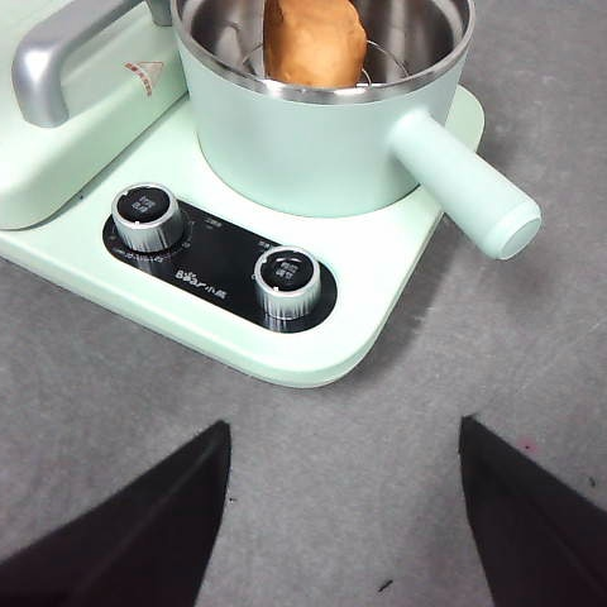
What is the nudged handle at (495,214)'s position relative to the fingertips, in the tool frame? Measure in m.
0.066 m to the right, then 0.017 m up, then 0.143 m forward

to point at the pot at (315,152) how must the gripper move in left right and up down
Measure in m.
0.015 m to the left, then 0.039 m up

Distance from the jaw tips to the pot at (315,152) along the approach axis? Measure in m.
0.190 m

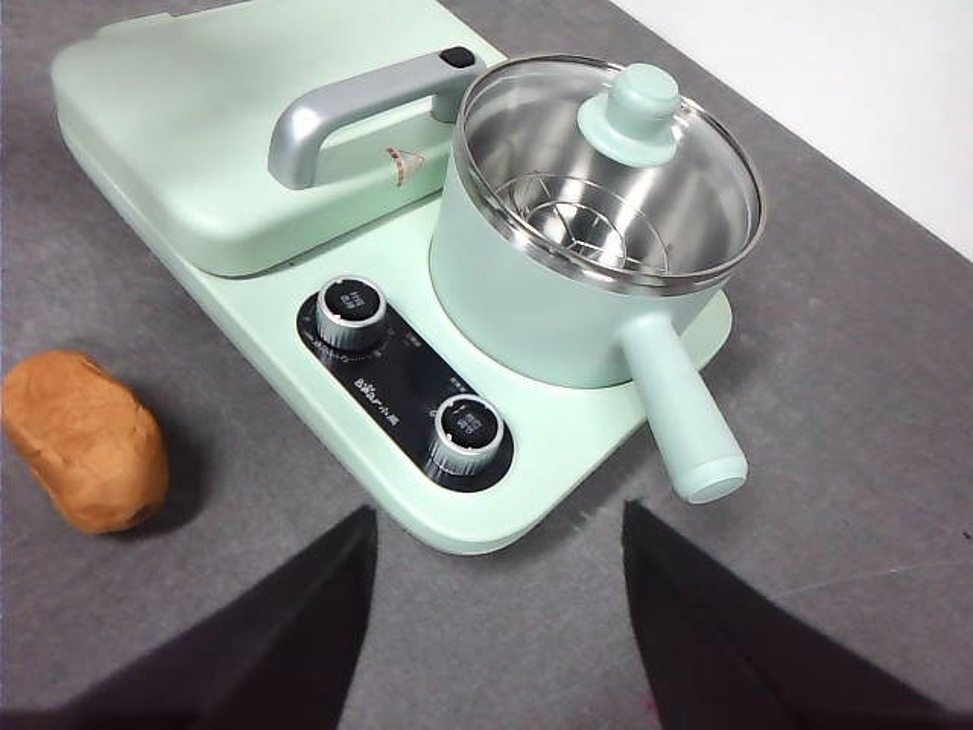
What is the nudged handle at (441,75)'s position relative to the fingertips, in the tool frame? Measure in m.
0.031 m to the left, then 0.082 m up, then 0.297 m forward

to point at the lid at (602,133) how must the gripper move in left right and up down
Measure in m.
0.046 m to the right, then 0.057 m up

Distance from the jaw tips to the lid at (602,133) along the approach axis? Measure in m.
0.222 m

